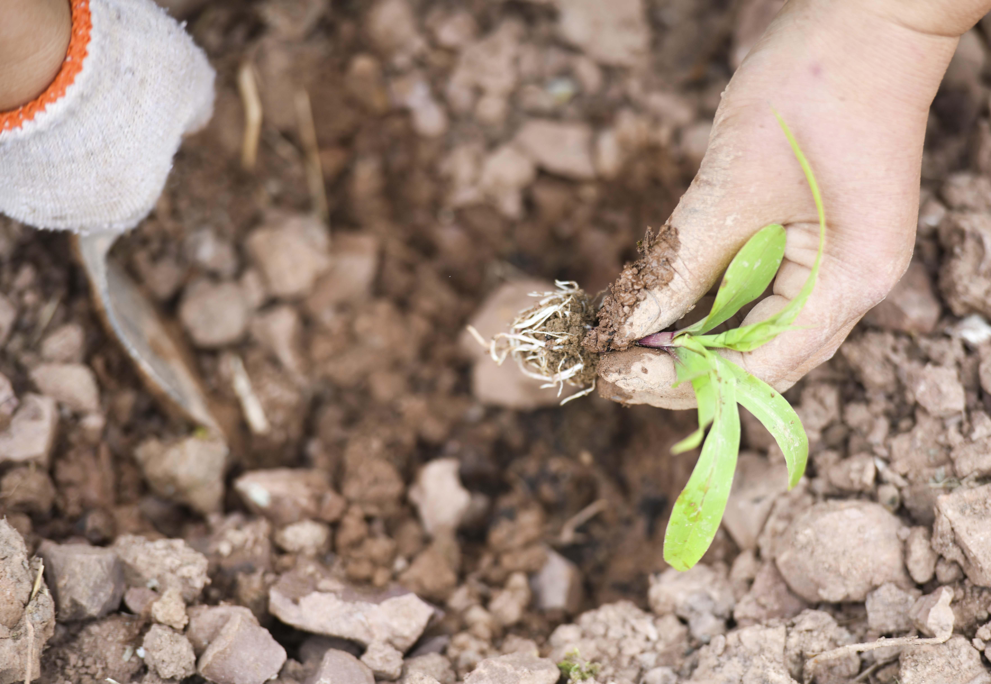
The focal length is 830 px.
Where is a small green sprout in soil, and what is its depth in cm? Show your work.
Position in the image: (733, 386)
Edges: (686, 568), (793, 136)
Size in the image = sqrt((793 - 686)^2 + (568 - 136)^2) = 445 px
Actual size: about 14.2 cm
Depth = focal length * actual size / size in the image = 830 * 14.2 / 445 = 26.5 cm
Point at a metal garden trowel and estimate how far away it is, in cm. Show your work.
Position in the image: (142, 332)
Edges: (78, 235), (221, 437)
Size in the image = sqrt((221 - 78)^2 + (437 - 235)^2) = 247 px
Actual size: about 10.4 cm
Depth = focal length * actual size / size in the image = 830 * 10.4 / 247 = 34.9 cm
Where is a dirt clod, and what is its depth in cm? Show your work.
Position in the image: (841, 551)
Edges: (777, 562), (901, 541)
Size in the image = sqrt((901 - 777)^2 + (562 - 541)^2) = 126 px
Actual size: about 4.2 cm
Depth = focal length * actual size / size in the image = 830 * 4.2 / 126 = 27.7 cm
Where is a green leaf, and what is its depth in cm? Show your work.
Position in the image: (799, 301)
Edges: (749, 351), (811, 166)
Size in the image = sqrt((811 - 749)^2 + (351 - 166)^2) = 195 px
Actual size: about 5.9 cm
Depth = focal length * actual size / size in the image = 830 * 5.9 / 195 = 25.1 cm
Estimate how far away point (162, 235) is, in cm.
37.8
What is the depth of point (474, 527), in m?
0.355
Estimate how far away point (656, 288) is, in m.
0.273
